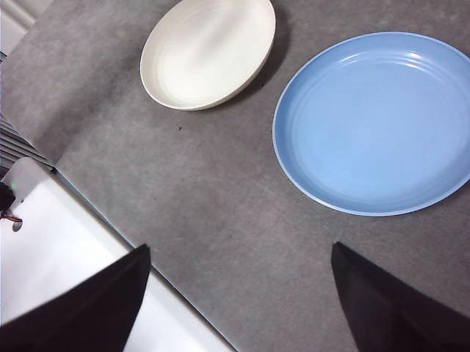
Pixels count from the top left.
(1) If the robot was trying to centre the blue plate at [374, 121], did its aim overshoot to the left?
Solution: yes
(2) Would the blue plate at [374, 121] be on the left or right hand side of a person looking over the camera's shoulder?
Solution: right
